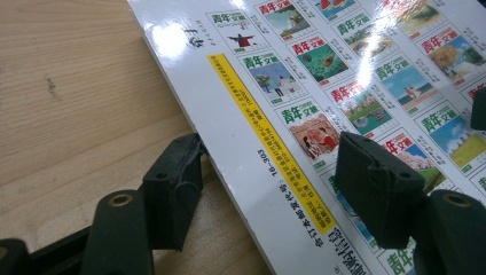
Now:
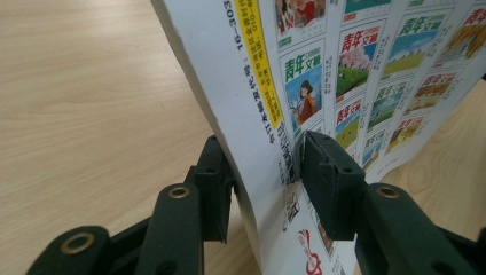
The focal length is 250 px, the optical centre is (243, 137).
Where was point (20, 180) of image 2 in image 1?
[84, 62]
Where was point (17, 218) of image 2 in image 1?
[83, 96]
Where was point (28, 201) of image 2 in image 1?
[92, 82]
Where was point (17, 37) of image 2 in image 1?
out of view
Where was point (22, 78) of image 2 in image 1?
out of view
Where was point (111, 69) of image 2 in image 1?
out of view
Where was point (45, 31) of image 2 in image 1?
out of view
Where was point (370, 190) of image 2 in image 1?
on the gripper
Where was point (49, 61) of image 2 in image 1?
out of view
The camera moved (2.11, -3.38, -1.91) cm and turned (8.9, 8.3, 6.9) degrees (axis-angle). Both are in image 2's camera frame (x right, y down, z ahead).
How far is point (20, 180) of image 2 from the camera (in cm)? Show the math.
Match in image 1: (84, 62)
Lens distortion: small
With the camera's turn undone = (84, 62) rotated by (-8.9, -8.3, -6.9) degrees = (27, 120)
Disparity in y = 120 - 180 = -60 px
Pixels from centre = 120 - 137 = -17 px
Depth = (focal length * move down - pixels from centre * move ahead) / disparity = (250 * (-3.38) - (-17) * (-1.91)) / (-60) = (-845 - 32.47) / (-60) = -877.47 / (-60) = 14.6 cm
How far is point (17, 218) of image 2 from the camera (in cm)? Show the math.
Match in image 1: (83, 96)
Lens distortion: small
With the camera's turn undone = (83, 96) rotated by (-8.9, -8.3, -6.9) degrees = (26, 157)
Disparity in y = 157 - 218 = -61 px
Pixels from centre = 157 - 137 = 20 px
Depth = (focal length * move down - pixels from centre * move ahead) / disparity = (250 * (-3.38) - 20 * (-1.91)) / (-61) = (-845 - (-38.2)) / (-61) = -806.8 / (-61) = 13.2 cm
